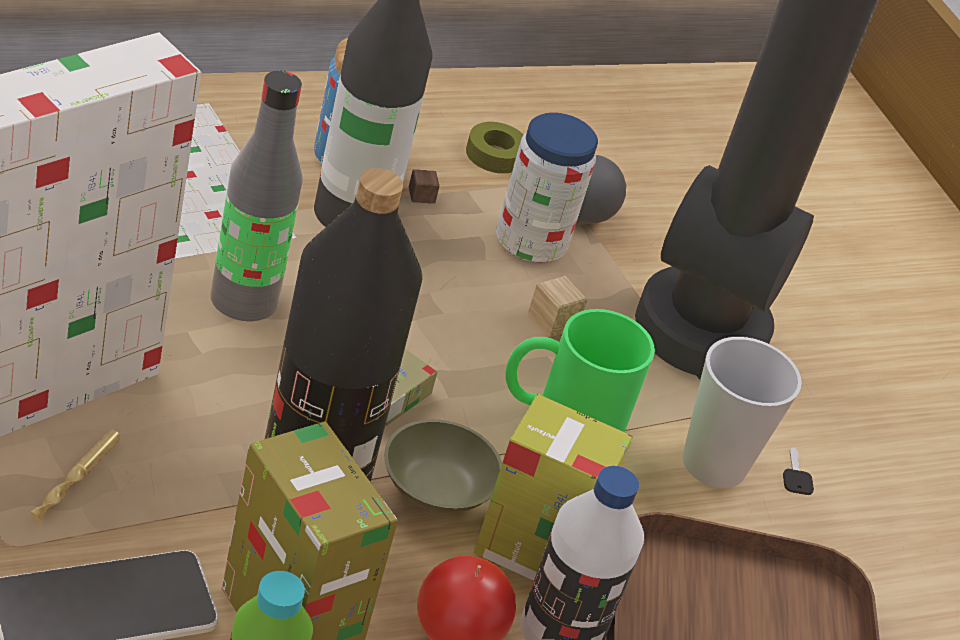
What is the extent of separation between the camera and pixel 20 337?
1.40 m

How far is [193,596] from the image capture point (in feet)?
4.51

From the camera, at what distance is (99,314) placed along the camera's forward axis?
4.742ft

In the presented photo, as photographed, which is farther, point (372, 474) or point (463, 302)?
point (463, 302)

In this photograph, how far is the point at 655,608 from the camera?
147.0cm

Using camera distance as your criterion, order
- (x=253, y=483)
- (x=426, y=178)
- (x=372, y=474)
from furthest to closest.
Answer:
(x=426, y=178)
(x=372, y=474)
(x=253, y=483)

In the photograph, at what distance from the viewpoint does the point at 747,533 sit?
1.53 metres

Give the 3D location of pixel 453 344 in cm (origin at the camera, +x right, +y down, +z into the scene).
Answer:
(-2.3, 2.2, 165.3)

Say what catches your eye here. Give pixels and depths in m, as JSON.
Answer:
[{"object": "bottle", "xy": [586, 562], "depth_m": 1.340}, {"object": "block", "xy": [555, 304], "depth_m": 1.666}]

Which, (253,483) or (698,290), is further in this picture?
(698,290)

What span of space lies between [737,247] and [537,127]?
22.0cm

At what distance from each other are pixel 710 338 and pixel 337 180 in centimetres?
36.5

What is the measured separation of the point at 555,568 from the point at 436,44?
32.65 inches

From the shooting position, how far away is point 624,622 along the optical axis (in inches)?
57.16

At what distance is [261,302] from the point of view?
160.7 centimetres

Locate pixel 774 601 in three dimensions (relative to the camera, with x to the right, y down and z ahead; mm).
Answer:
(236, 225, 1503)

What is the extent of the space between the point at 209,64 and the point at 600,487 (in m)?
0.82

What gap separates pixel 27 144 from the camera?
4.195ft
